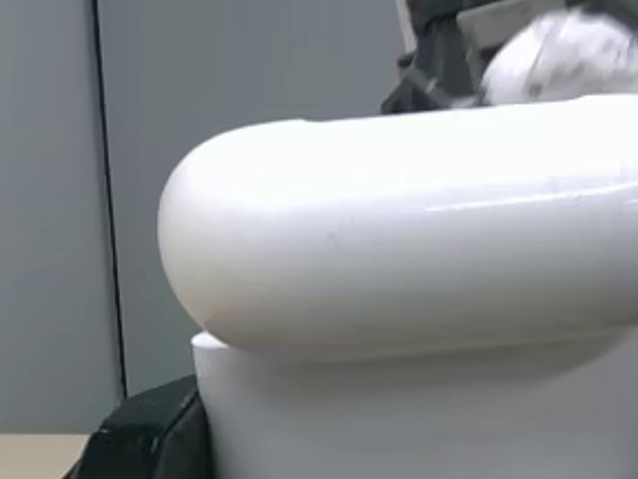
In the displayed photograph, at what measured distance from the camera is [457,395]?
8.4cm

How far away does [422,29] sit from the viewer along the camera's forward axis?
0.566 feet

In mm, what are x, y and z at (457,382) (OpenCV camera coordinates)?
(13, 14, 83)

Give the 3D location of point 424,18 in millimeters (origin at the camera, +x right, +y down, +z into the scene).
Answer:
(20, -41, 169)

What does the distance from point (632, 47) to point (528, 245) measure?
2.99 inches

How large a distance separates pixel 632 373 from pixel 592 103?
2.6 cm

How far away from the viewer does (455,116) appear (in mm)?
79

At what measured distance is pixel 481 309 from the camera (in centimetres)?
7.5

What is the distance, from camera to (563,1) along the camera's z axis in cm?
16.0

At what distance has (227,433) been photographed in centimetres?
8.8

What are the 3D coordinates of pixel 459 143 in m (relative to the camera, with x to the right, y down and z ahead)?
(0.012, -0.008, 0.076)

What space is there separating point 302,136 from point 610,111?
0.090 ft

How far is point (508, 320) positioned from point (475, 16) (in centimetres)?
10.1

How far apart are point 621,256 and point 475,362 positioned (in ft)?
0.058

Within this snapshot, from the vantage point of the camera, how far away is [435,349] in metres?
0.079

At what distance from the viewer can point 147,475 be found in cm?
7.5

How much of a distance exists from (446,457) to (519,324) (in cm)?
1.7

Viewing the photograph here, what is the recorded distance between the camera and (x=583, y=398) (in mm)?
83
